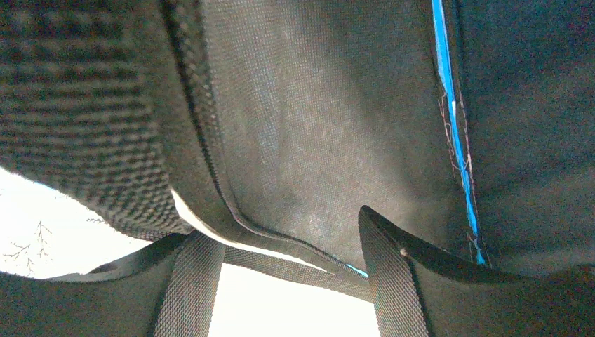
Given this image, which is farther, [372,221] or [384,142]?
[384,142]

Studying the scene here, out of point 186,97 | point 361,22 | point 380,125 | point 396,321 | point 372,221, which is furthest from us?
point 380,125

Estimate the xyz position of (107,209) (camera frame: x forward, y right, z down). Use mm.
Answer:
(79, -51, 10)

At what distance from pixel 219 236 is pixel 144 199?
3.4 cm

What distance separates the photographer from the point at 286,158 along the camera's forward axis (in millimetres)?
149

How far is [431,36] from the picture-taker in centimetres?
17.4

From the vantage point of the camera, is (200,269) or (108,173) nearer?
(108,173)

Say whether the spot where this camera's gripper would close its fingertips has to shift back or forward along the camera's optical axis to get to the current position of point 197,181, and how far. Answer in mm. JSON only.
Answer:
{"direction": "back", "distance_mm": 64}

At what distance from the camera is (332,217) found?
18.0 cm

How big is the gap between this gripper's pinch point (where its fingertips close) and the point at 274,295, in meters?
0.127

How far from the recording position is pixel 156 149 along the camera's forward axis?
0.068 metres

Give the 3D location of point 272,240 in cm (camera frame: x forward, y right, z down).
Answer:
(14.0, -1.2, 3.2)

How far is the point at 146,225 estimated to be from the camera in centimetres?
9.1

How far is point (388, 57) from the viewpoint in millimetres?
169

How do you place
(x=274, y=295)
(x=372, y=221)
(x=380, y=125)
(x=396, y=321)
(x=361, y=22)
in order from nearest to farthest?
(x=396, y=321) < (x=372, y=221) < (x=361, y=22) < (x=380, y=125) < (x=274, y=295)

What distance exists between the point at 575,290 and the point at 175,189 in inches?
3.13

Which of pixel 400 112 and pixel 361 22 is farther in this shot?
pixel 400 112

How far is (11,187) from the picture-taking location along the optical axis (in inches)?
5.94

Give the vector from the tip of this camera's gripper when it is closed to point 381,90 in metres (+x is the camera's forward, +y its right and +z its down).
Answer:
(0.024, 0.049, -0.066)

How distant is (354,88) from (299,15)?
0.162 feet

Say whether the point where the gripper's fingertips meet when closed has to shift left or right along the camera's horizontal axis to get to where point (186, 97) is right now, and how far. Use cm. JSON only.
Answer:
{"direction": "left", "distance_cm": 2.3}

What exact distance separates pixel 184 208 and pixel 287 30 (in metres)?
0.089

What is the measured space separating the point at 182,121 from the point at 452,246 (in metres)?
0.235

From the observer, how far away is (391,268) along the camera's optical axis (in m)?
0.098

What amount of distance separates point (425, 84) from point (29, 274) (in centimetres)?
24.4

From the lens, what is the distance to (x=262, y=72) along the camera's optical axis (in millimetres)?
128

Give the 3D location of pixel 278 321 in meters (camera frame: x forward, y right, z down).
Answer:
(0.245, -0.017, 0.122)
